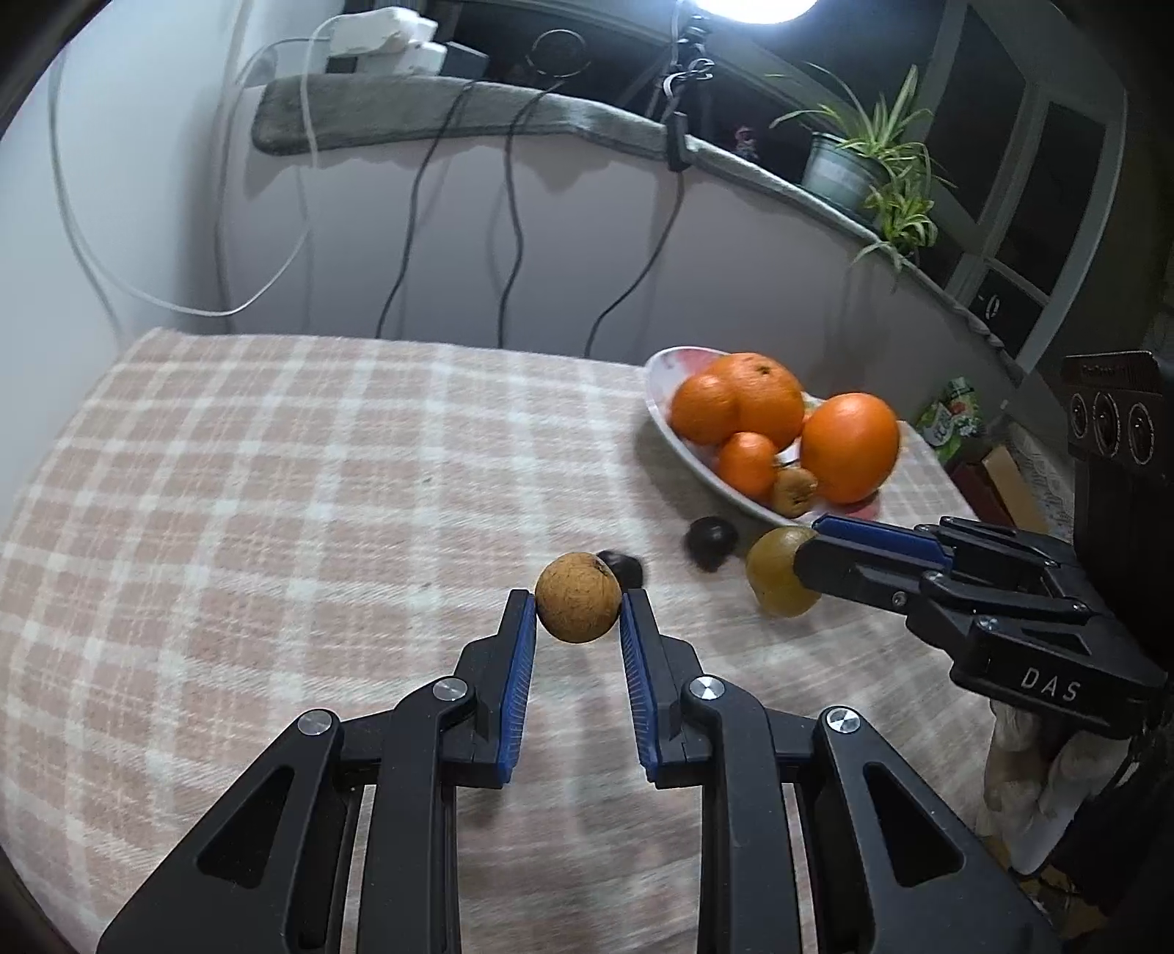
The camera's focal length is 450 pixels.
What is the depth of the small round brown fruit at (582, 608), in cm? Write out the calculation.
Actual size ≈ 2.5 cm
Endpoints: (557, 558), (597, 638)
Size in pixels = √((597 − 557)² + (638 − 558)²) = 89 px
Distance = focal length × actual size / size in pixels = 450 × 2.5 / 89 = 12.6 cm
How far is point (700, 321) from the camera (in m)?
0.521
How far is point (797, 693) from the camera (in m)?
0.172
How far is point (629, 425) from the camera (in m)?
0.278
